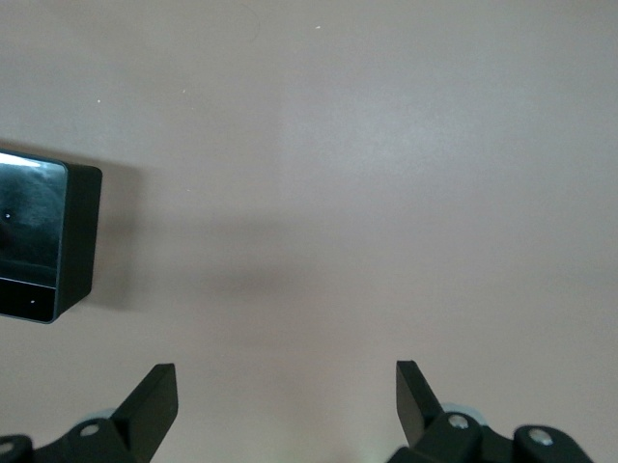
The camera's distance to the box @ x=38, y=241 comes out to 60.0 cm.
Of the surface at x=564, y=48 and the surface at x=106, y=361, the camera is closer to the surface at x=564, y=48.
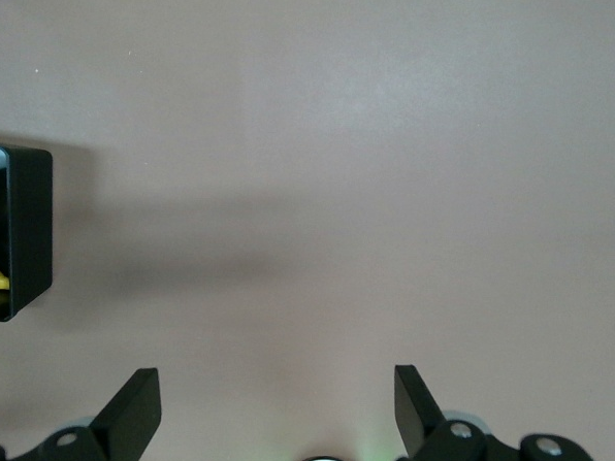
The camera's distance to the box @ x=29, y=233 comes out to 54.6 cm.
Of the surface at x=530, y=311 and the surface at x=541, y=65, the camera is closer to the surface at x=541, y=65.
